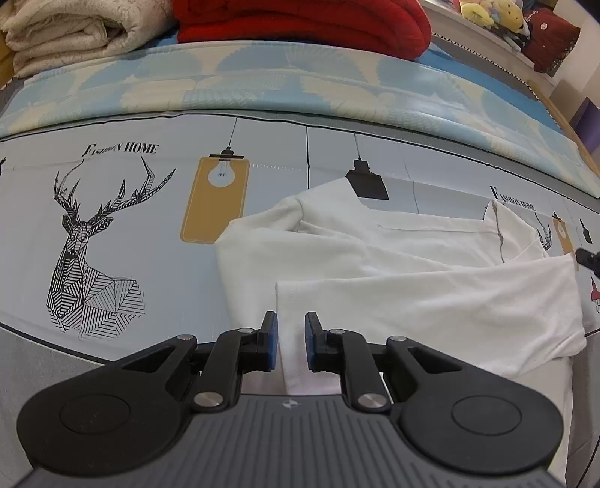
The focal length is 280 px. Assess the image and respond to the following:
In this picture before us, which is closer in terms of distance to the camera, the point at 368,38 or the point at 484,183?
the point at 484,183

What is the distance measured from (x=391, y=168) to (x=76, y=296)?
39.7cm

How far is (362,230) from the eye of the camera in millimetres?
275

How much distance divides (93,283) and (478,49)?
142.1 cm

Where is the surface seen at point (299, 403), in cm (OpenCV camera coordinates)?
(0.1, 3.7, 6.0)

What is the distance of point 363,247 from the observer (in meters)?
0.254

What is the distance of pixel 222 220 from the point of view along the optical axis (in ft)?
0.894

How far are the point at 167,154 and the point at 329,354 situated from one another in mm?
308

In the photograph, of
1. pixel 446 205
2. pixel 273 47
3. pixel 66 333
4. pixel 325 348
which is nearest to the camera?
pixel 325 348

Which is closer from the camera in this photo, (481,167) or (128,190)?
(128,190)

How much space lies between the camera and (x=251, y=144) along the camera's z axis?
326 mm

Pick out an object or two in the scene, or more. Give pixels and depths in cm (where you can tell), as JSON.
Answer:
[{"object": "white knit shirt", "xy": [412, 285]}, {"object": "smooth printed bedsheet", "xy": [124, 240], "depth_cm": 24.8}]

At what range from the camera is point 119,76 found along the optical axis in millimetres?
383

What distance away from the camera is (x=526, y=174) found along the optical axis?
41.0 centimetres

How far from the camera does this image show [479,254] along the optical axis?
0.296 metres

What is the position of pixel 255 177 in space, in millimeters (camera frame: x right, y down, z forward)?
(-43, -82, 302)

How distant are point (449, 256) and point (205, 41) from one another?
61.5cm

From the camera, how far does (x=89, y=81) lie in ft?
1.231
